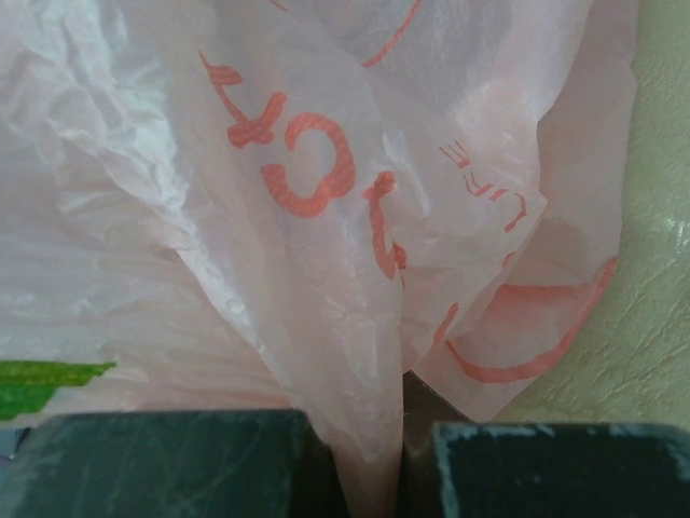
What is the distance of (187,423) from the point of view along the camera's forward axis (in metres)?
0.03

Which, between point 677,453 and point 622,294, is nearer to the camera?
point 677,453

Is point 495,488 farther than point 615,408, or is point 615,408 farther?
point 615,408

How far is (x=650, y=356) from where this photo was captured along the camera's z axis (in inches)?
6.02

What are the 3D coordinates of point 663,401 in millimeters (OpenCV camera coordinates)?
(109, 49, 150)

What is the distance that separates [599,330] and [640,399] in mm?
27

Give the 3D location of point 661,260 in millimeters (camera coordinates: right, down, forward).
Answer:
(108, 0, 152)

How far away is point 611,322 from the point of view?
161 millimetres

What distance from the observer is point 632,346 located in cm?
15.7

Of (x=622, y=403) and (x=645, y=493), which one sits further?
(x=622, y=403)

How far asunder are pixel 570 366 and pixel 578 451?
0.517 ft

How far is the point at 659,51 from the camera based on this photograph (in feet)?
0.50

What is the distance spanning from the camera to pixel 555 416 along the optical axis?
173 mm

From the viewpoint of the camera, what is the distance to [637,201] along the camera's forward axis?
0.16 meters

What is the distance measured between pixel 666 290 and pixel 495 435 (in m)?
0.15

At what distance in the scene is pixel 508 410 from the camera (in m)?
0.18

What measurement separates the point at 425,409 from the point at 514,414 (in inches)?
4.71

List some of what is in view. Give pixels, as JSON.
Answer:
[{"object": "plastic bag", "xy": [183, 248]}]
